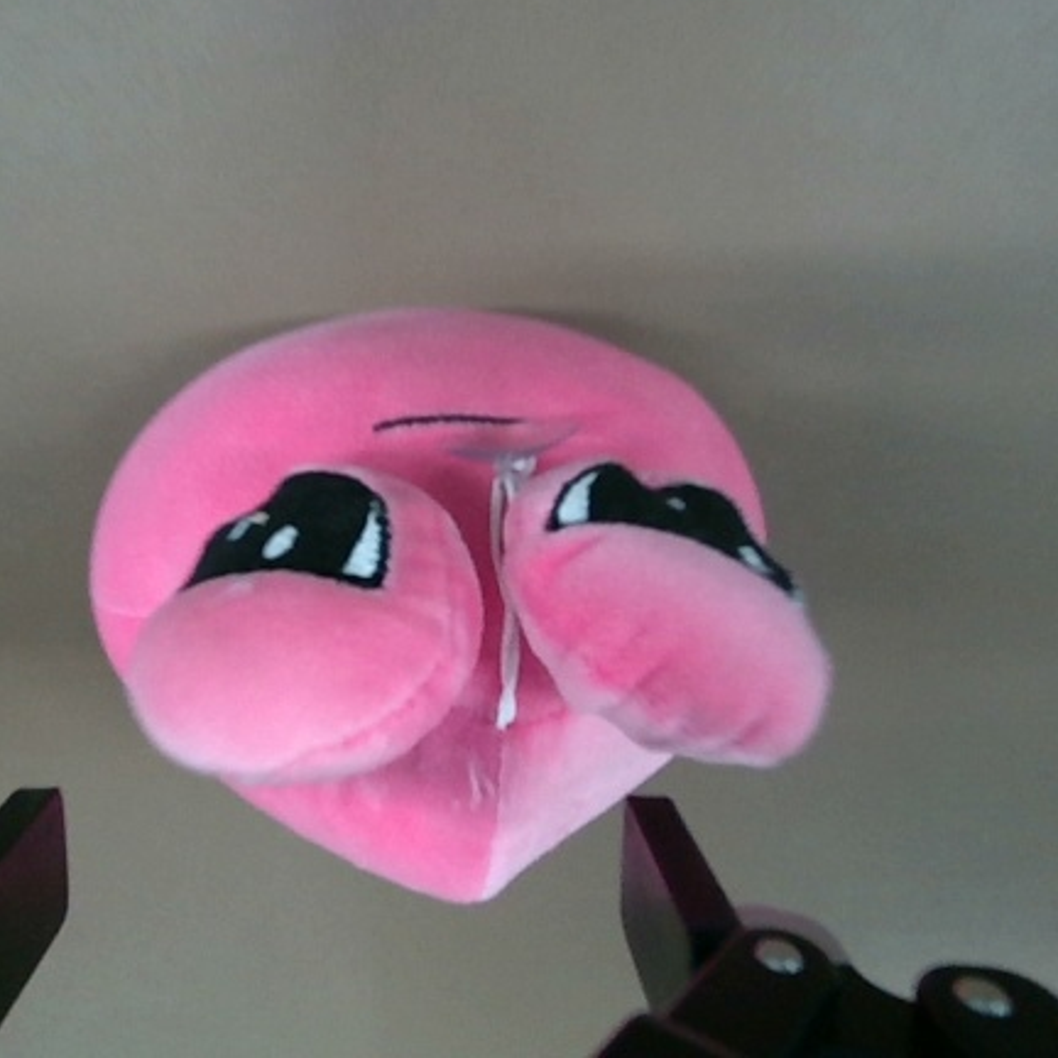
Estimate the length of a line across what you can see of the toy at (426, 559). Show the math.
Real size ≈ 13.2 cm
Edge pixels: (317, 327), (559, 841)
Apparent size = √((559 - 317)² + (841 - 327)²) = 568 px
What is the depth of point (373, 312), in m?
0.309
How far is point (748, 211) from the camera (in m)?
0.299
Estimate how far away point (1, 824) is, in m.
0.135
